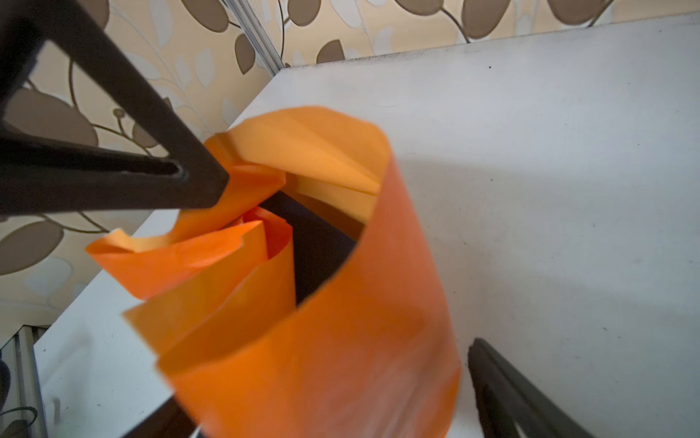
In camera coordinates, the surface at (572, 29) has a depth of 35 centimeters.
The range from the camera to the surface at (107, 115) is 46 centimeters.
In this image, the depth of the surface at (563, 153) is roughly 24 centimeters.
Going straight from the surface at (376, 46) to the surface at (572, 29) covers 32 centimeters.
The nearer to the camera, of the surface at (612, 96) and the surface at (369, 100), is the surface at (612, 96).
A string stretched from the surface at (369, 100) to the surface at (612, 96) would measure 30 centimeters.
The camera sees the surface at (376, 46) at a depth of 51 centimeters.
